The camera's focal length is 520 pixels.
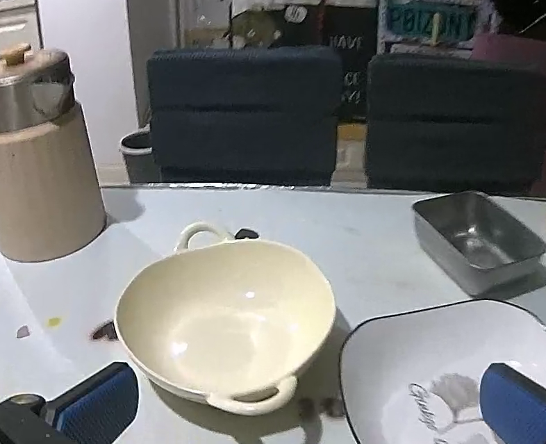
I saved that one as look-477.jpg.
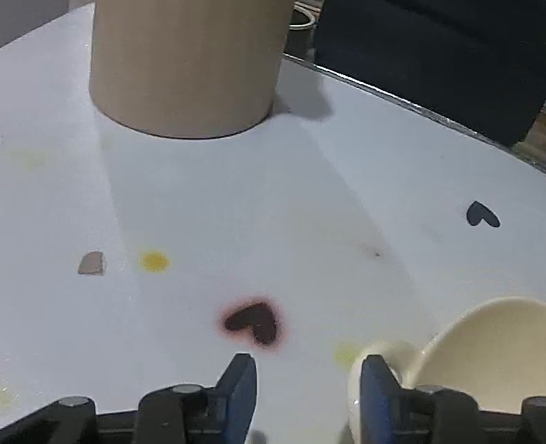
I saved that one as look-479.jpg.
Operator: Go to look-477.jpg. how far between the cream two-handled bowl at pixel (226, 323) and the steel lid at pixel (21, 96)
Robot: Roughly 31.3 cm.
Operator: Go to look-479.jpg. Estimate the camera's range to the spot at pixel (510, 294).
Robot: Roughly 31.4 cm.
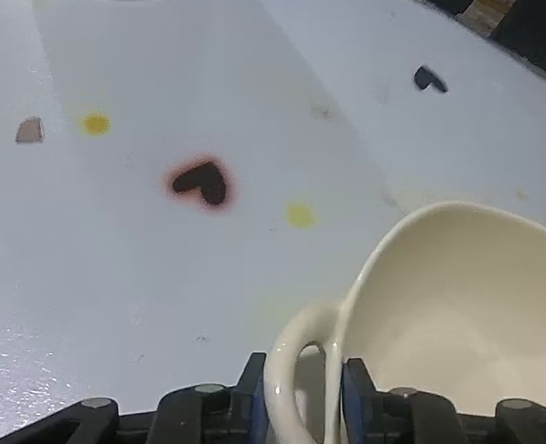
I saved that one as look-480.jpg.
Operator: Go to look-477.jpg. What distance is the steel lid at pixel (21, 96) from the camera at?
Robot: Roughly 48.4 cm.
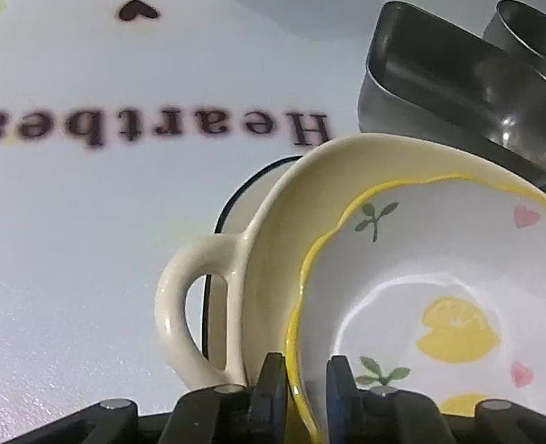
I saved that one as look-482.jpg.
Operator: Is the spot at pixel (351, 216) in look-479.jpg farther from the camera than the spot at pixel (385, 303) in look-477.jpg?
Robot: No.
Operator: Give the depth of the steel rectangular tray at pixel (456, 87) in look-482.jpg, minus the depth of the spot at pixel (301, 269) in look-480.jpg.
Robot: 9.8 cm.
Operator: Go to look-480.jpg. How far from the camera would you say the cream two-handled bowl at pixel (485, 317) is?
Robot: Roughly 21.8 cm.
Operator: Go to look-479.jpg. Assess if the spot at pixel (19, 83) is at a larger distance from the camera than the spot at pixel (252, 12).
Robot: Yes.
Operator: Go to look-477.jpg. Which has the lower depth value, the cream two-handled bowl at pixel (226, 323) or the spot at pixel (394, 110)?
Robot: The cream two-handled bowl at pixel (226, 323).
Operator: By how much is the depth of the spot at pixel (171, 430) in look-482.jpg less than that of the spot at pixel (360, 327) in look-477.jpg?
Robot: 31.2 cm.
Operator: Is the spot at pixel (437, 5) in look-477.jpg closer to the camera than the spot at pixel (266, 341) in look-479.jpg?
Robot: No.
